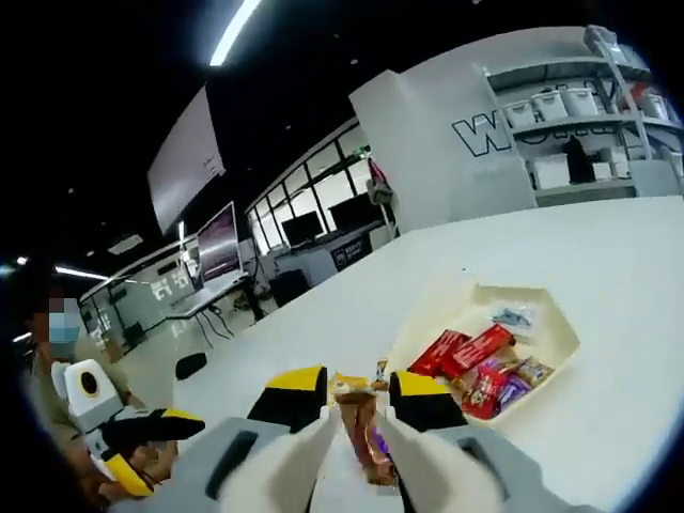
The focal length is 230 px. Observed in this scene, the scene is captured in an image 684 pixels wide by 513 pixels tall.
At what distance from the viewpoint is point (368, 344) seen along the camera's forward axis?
1.081 ft

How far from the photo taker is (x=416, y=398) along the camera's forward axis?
78mm

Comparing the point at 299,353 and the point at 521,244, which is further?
the point at 521,244

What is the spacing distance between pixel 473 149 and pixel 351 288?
2.391 meters

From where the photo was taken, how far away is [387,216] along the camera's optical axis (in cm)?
277.0

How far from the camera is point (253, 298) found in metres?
0.835

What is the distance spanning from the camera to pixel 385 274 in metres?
0.628

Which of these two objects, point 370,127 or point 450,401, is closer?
point 450,401

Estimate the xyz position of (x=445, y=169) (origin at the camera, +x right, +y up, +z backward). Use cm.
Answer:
(104.1, 114.6, -229.0)

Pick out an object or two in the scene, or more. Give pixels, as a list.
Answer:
- wrapped snack (361, 432)

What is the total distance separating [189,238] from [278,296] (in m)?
4.345

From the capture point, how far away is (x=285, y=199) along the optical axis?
4987 mm

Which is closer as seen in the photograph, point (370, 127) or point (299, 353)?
point (299, 353)

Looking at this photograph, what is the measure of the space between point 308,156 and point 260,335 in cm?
437.9

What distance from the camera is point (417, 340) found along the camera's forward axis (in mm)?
269

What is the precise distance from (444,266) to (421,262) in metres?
0.102

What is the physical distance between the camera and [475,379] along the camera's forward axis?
0.161 meters

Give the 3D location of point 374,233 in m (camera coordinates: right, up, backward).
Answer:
(0.228, 0.407, -2.623)
